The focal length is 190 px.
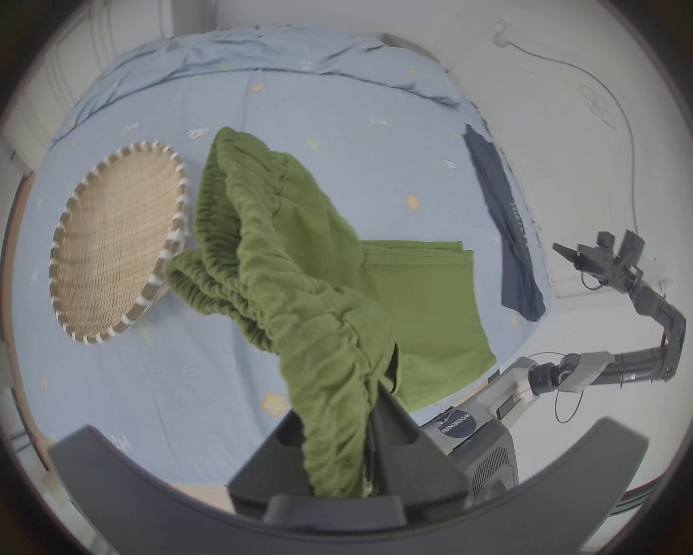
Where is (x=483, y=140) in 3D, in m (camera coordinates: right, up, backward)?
(0.561, 0.560, -0.547)

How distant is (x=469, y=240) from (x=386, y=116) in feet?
1.261

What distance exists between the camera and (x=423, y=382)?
0.882ft

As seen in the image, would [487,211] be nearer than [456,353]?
No

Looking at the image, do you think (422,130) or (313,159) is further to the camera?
(422,130)

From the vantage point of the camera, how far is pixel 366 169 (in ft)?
1.098

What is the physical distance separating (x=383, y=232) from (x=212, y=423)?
1.330ft

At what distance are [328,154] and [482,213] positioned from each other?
443 millimetres

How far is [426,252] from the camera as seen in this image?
0.329 meters

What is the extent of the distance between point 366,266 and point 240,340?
0.210 meters

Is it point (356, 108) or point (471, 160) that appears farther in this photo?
point (471, 160)

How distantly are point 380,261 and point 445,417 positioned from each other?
0.337 m

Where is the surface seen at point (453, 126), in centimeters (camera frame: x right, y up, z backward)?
(38.6, 54.6, -50.2)

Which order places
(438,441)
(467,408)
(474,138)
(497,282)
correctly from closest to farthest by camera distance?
(438,441) < (467,408) < (497,282) < (474,138)

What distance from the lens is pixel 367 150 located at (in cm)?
34.6

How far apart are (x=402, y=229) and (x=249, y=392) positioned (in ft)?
1.186

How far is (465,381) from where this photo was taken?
0.296 meters

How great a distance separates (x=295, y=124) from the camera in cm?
30.6

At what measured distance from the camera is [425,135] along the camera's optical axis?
42.8 cm

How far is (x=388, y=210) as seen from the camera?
0.333 metres

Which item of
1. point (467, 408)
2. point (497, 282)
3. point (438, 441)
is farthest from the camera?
point (497, 282)

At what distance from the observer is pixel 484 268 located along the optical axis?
400 mm

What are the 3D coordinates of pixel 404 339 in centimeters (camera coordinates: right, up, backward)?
(9.3, -9.9, -28.5)
